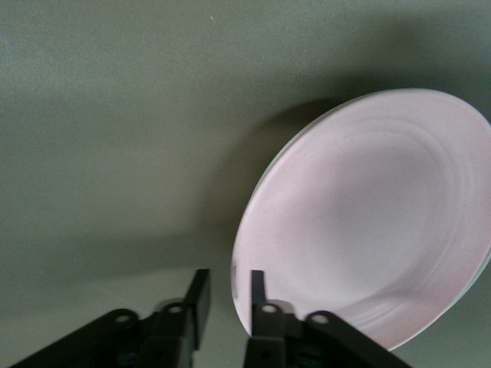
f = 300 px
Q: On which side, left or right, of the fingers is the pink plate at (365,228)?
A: right
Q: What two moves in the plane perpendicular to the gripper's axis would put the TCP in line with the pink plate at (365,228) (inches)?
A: right by 3.6 inches and up by 1.2 inches
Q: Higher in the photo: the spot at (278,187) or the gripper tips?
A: the spot at (278,187)
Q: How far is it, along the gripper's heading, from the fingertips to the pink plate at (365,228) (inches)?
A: 1.8 inches
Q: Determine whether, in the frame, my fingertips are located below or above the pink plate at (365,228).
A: below
